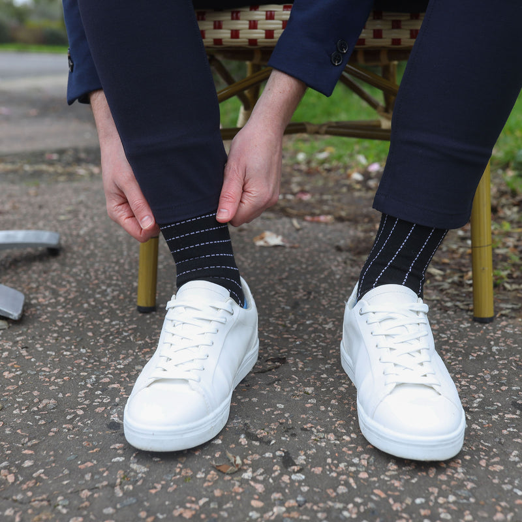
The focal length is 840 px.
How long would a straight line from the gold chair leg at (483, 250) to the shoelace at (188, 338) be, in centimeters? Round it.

~42 cm

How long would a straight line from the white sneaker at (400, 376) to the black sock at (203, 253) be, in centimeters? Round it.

~26 cm

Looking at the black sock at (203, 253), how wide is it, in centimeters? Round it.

Looks like 8 cm.

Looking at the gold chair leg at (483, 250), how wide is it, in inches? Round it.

Looks like 1 in.

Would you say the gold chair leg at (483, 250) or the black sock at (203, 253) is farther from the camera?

The gold chair leg lies farther out.

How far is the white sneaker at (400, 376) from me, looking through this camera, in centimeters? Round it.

Depth: 85 cm.

